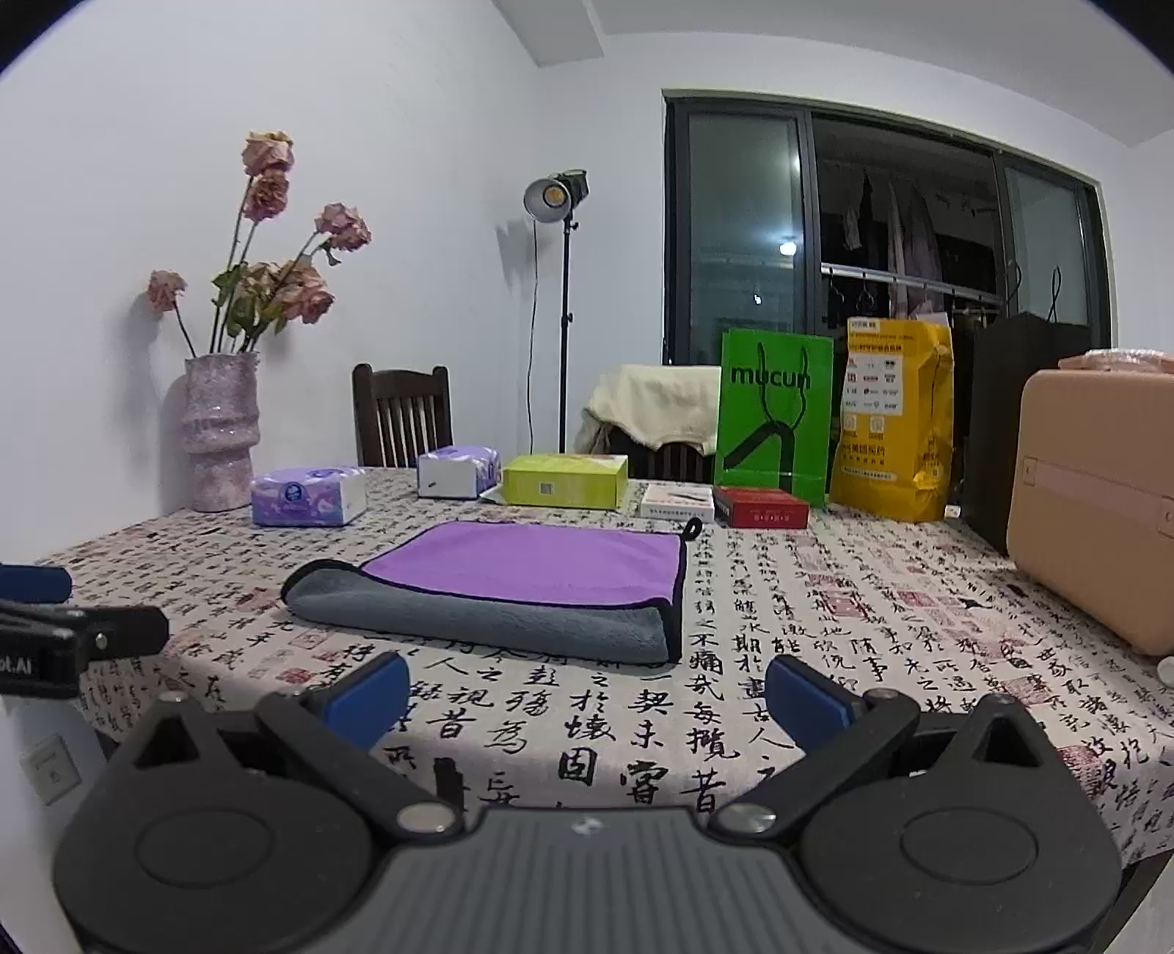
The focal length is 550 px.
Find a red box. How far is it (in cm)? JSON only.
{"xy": [748, 508], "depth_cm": 68.3}
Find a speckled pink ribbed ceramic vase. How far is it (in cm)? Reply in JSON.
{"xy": [221, 428], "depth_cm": 68.4}
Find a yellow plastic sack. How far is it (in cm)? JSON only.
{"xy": [894, 452], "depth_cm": 74.7}
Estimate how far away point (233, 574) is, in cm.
46.1
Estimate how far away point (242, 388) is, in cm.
70.1
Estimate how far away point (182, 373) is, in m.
0.689
